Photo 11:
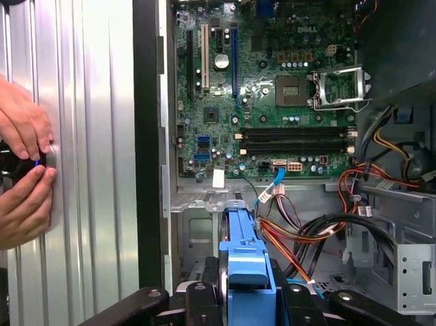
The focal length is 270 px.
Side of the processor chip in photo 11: right.
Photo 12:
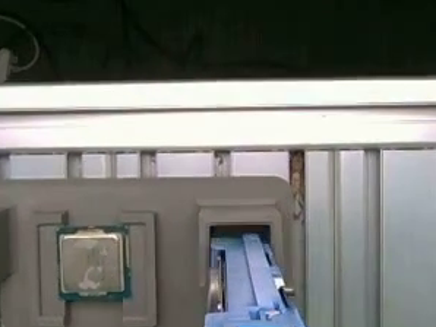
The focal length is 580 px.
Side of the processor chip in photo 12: left.
